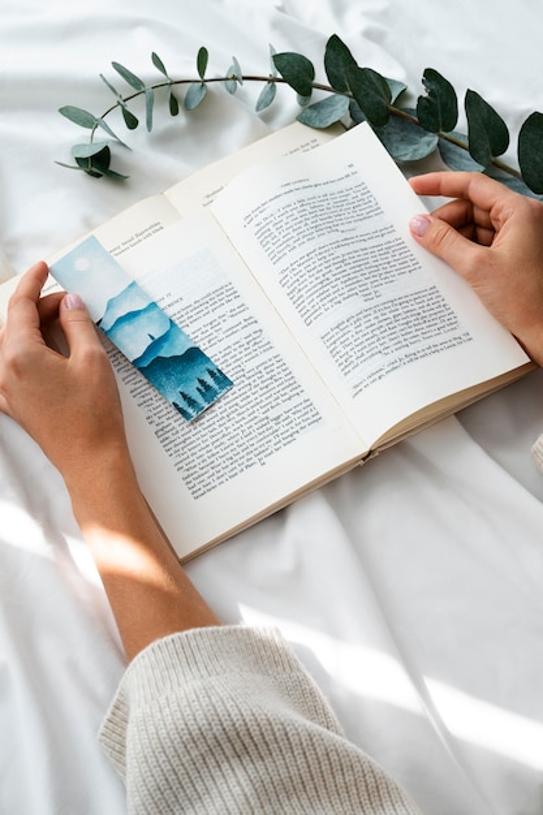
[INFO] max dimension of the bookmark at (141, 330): 132 mm.
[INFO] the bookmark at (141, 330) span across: 37 mm.
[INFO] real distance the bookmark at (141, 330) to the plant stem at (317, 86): 228 mm.
